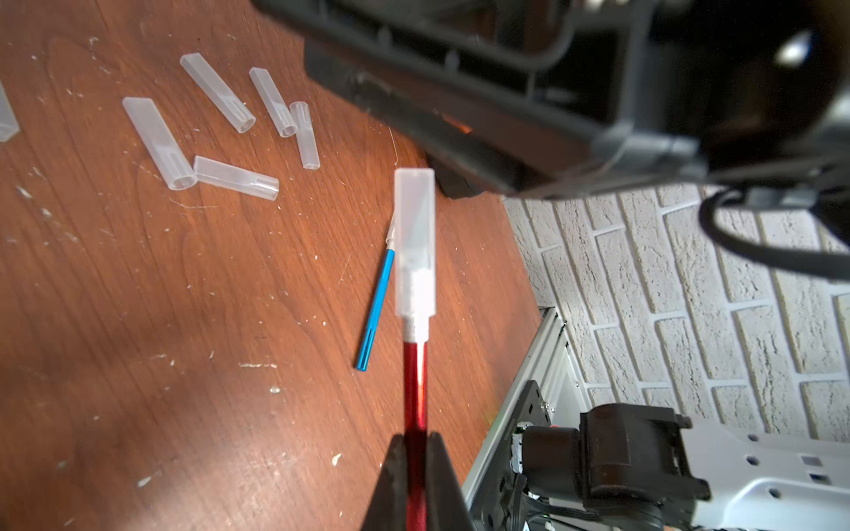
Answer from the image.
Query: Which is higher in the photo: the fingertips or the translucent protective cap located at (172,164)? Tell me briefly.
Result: In the photo, the translucent protective cap located at (172,164) appears higher than the fingertips.
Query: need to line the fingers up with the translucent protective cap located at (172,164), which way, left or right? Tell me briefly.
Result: Confirmed: left.
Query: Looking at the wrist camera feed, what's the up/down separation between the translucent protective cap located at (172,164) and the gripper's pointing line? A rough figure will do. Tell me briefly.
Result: Nudge it 0.07 metres up.
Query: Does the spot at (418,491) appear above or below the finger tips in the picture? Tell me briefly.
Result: The spot at (418,491) appears below the finger tips in the picture.
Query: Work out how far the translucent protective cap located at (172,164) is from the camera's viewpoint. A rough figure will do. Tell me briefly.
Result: Close to 0.14 metres.
